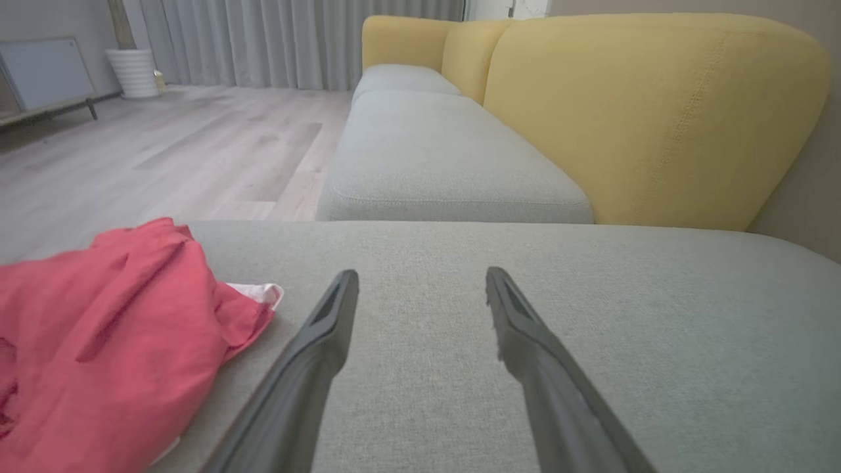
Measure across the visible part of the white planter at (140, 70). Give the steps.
Physical span ≈ 27.5 cm
Edge pixels: (117, 75), (153, 68)
Span in pixels = sqrt((153 - 117)^2 + (75 - 68)^2) = 37 px
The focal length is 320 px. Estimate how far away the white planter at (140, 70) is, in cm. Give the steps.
Distance = focal length * physical span / span in pixels = 320 * 27.5 / 37 = 237.8 cm
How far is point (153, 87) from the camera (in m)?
2.578
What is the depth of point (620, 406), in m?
0.225
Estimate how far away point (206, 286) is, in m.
0.206
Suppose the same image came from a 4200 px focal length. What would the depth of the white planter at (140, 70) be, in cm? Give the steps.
Distance = focal length * physical span / span in pixels = 4200 * 27.5 / 37 = 3121.6 cm
